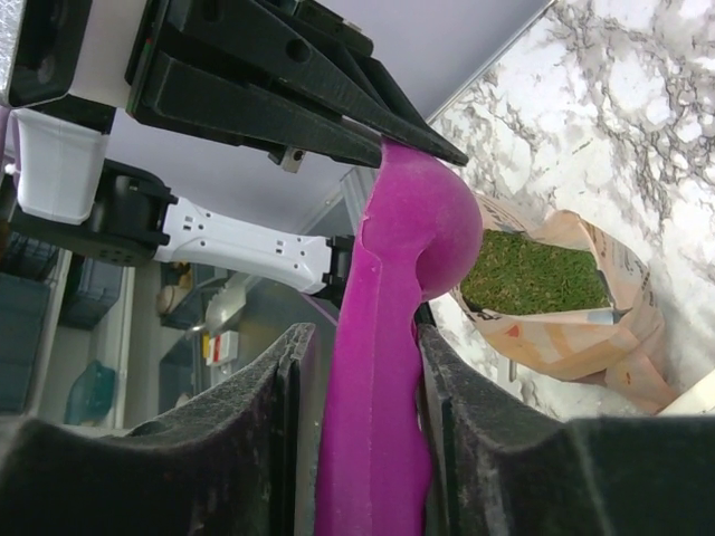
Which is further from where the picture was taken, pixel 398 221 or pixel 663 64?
pixel 663 64

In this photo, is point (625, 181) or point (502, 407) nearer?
point (502, 407)

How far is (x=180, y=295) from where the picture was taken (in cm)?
270.6

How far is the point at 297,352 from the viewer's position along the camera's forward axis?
120mm

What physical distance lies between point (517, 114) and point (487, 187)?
4.15 inches

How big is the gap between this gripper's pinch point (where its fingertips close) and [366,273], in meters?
0.018

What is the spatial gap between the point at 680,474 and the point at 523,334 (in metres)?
0.372

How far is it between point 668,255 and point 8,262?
7.906ft

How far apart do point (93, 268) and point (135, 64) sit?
2473 mm

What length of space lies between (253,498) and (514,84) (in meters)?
0.685

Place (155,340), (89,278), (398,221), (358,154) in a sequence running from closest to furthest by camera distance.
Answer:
1. (398,221)
2. (358,154)
3. (89,278)
4. (155,340)

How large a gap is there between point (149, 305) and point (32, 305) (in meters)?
0.793

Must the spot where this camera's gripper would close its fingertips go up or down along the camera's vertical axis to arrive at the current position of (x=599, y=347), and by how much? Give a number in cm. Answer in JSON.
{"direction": "down", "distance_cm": 4.5}

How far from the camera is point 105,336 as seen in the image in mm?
2356

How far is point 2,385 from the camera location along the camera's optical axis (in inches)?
69.33

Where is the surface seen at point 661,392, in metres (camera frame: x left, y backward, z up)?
(-0.266, -0.406, -0.109)

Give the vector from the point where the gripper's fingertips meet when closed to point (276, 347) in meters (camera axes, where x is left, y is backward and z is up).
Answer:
(0.023, 0.029, 0.000)

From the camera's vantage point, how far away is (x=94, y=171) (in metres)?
0.391

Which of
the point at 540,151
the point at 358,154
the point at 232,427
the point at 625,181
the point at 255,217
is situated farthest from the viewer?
the point at 255,217

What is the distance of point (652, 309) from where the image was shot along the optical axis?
1.327 ft

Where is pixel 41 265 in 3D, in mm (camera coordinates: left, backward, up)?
(1379, -2182, 12)

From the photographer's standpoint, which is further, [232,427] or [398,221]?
[398,221]

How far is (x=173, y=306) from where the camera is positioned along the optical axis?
274.1 centimetres

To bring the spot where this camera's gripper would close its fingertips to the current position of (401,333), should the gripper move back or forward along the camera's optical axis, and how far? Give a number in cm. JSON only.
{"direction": "back", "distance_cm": 1.9}

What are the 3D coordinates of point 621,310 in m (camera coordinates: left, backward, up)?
(-0.163, -0.289, -0.027)

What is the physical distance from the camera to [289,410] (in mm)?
110

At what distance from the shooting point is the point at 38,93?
0.167m
